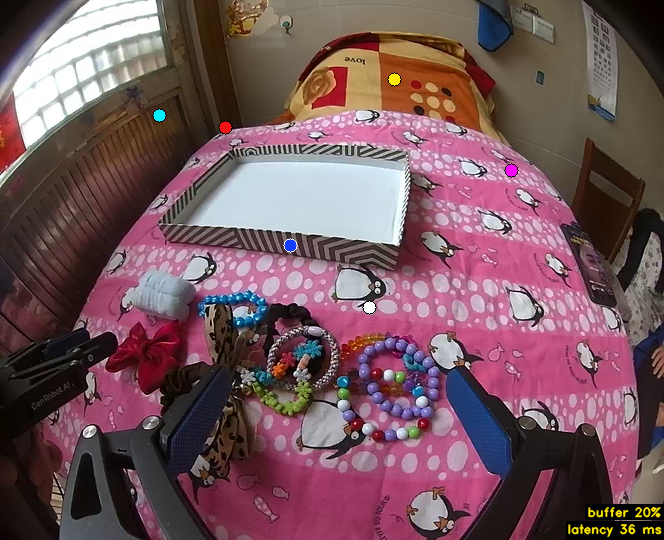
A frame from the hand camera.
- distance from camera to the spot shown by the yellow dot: 45.4 cm
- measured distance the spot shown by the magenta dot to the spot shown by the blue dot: 44.2 cm
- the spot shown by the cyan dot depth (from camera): 43.3 cm
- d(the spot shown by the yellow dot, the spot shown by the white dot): 59.7 cm
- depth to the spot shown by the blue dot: 26.7 cm
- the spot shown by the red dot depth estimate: 68.6 cm
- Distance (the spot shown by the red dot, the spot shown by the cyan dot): 28.6 cm
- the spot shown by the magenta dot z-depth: 36.3 cm
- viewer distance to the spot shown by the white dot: 23.9 cm
